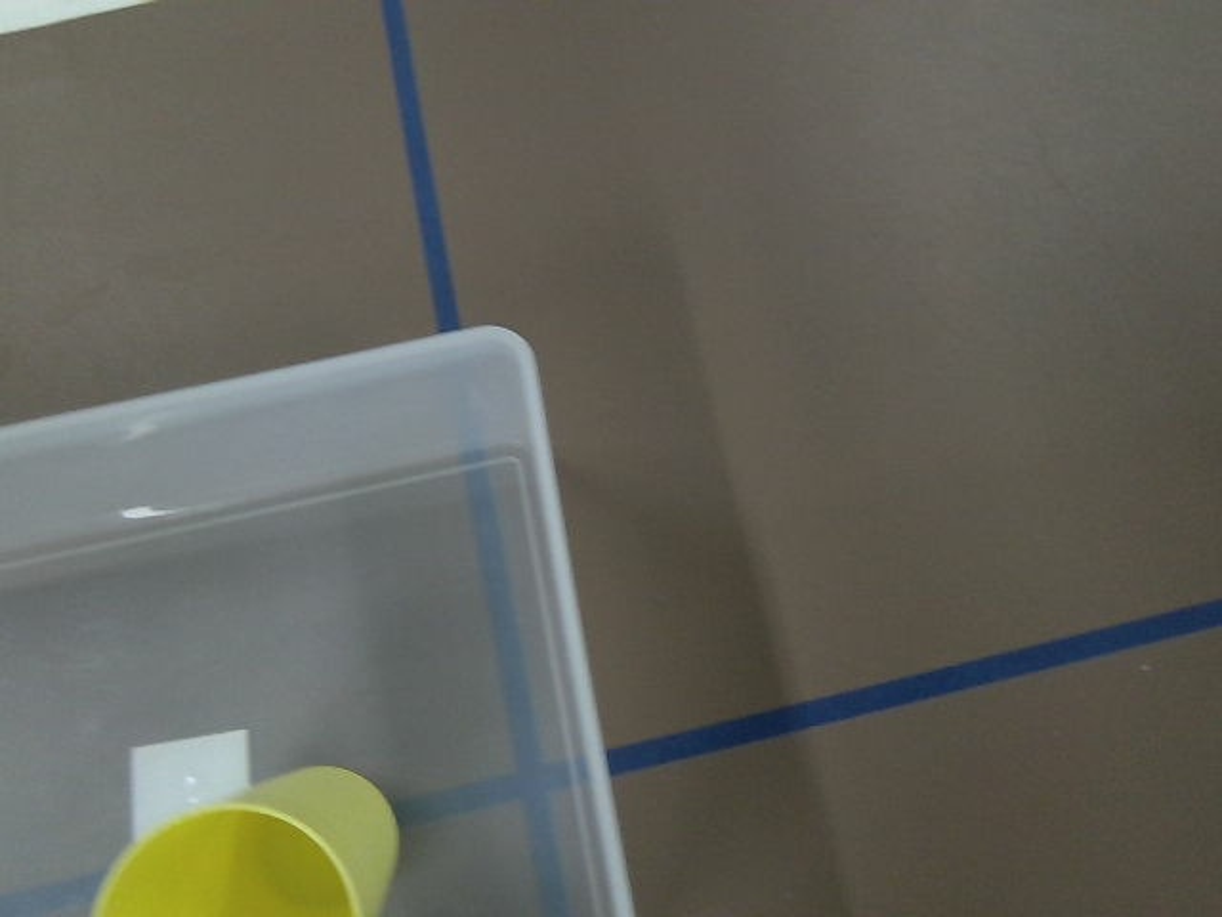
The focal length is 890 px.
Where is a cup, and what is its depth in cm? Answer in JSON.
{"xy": [256, 849], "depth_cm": 32.4}
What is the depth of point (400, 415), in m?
0.320
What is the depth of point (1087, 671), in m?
0.345
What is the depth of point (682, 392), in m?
0.375
